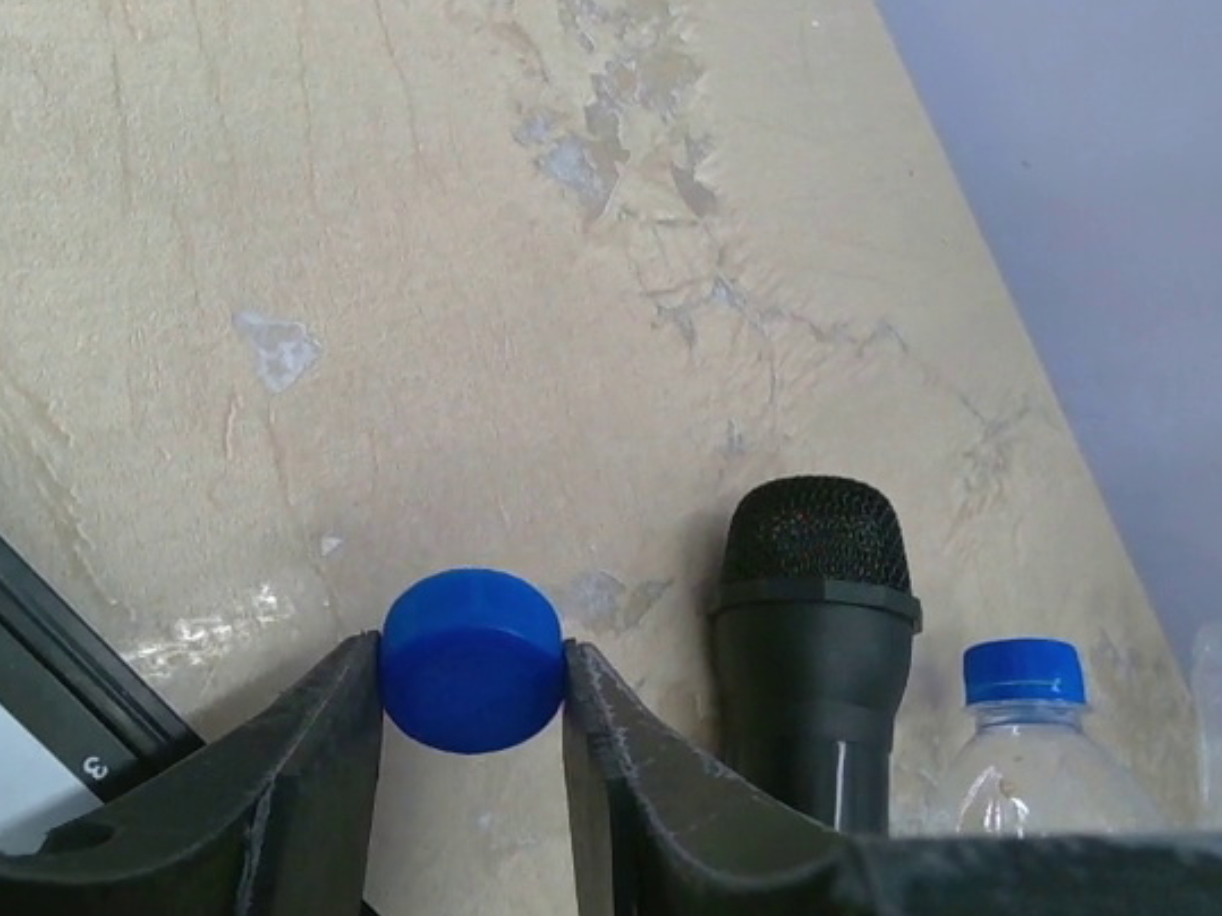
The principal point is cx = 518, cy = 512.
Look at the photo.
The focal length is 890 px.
Write the position of the black microphone relative to the camera as x, y, z, in m, using the axes x right, y down, z forward. 0.067, 0.022, 0.196
What translation vector, in m, points from the camera to the bottle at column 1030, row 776? Axes: x right, y down, z forward. 0.142, 0.073, 0.243
